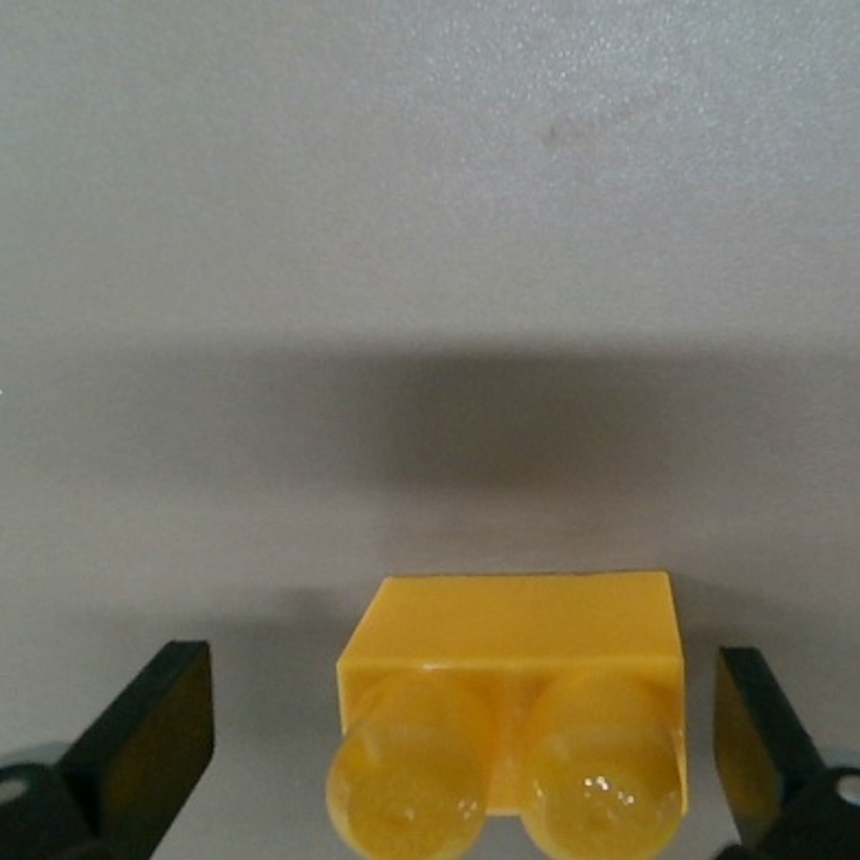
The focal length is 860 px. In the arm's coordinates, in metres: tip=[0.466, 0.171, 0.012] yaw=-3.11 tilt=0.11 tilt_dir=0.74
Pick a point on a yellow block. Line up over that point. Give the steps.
Yellow block: at (515, 707)
Going straight down, the gripper lands at: (468, 663)
Offset right in the image ≈ 0.010 m
Offset up in the image ≈ 0.001 m
Image right, in the arm's axes = (cos(yaw), sin(yaw)) = (cos(-3.11), sin(-3.11)) = (-1.000, -0.032)
Image up, in the arm's axes = (-sin(yaw), cos(yaw)) = (0.032, -1.000)
Move = offset right · image right + offset up · image up = 0.010 · (-1.000, -0.032) + 0.001 · (0.032, -1.000) = (-0.010, -0.001) m
New position = tip + move = (0.466, 0.171) + (-0.010, -0.001) = (0.456, 0.170) m
Length of the move = √((-0.010)² + (-0.001)²) = 0.010 m
Lined up already (within 0.02 m)? 0.010 < 0.02, so yes
